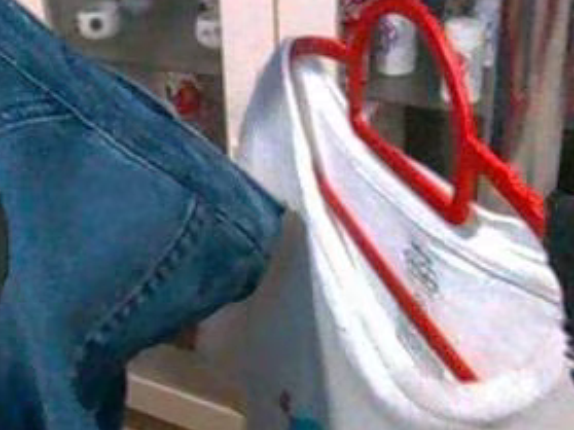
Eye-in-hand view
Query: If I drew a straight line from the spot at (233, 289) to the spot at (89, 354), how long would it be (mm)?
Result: 64 millimeters
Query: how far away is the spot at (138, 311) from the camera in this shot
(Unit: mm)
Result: 307 millimeters
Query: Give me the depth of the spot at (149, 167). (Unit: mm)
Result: 312 millimeters
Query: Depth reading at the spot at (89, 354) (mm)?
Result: 297 millimeters
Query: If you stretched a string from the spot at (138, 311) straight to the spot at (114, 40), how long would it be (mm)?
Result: 774 millimeters
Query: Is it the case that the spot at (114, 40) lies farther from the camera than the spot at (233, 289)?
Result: yes
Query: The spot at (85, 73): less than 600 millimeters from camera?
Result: yes
